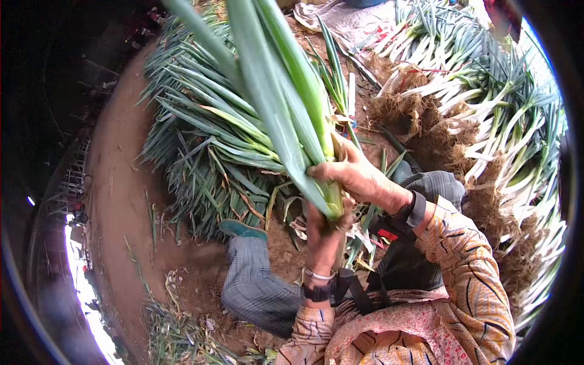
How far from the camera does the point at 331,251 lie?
274 millimetres

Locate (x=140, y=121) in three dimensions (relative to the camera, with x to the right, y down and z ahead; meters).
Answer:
(-1.716, -0.659, 1.599)

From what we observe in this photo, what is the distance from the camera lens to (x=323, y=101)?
0.664 meters

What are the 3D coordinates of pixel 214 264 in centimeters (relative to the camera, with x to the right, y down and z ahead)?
(-44.6, 52.2, 98.3)

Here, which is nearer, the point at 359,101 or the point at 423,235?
the point at 423,235

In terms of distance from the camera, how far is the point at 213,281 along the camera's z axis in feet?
3.127

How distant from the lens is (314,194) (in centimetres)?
25.0

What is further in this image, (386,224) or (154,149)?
(154,149)

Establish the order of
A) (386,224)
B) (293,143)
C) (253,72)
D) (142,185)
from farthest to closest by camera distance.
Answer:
(142,185) > (386,224) > (293,143) > (253,72)

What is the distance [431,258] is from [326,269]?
0.189 metres

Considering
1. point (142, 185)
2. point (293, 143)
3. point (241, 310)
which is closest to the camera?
point (293, 143)

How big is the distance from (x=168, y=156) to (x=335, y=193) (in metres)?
1.036

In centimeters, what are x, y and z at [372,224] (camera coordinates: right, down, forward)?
(13.4, 7.5, 27.0)

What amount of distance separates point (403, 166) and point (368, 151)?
17.0cm

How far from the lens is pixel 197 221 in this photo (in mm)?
1047

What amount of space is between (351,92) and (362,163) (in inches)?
29.07

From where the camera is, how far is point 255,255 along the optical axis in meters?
0.586

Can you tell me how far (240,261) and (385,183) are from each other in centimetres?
49.7

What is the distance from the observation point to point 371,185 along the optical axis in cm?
21.8

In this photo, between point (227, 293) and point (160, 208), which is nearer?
point (227, 293)

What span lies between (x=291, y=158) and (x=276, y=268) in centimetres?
78.4

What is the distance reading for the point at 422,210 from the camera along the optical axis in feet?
0.671

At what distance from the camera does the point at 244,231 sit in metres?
0.789
